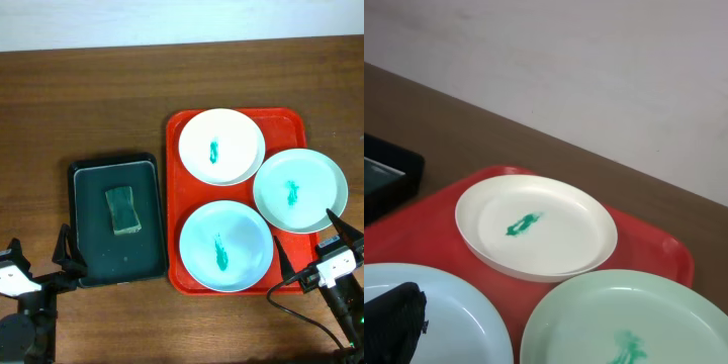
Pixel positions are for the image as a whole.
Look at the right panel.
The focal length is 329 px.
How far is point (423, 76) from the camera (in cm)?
75.0
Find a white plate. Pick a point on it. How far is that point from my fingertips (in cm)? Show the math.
Where the fingertips would meet: pixel (577, 301), depth: about 9.5 cm
White plate: pixel (536, 225), depth: about 40.0 cm
Ahead = object depth - fingertip depth = 40.0 - 9.5 = 30.5 cm
Right of the fingertips: about -5.1 cm
Down from the fingertips: about 2.0 cm
Distance = sqrt(ahead^2 + right^2 + down^2) = sqrt(30.5^2 + (-5.1)^2 + 2.0^2) = 31.0 cm
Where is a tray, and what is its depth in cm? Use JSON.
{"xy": [652, 248], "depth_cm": 42.4}
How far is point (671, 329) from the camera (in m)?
0.305
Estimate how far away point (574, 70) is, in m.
0.614
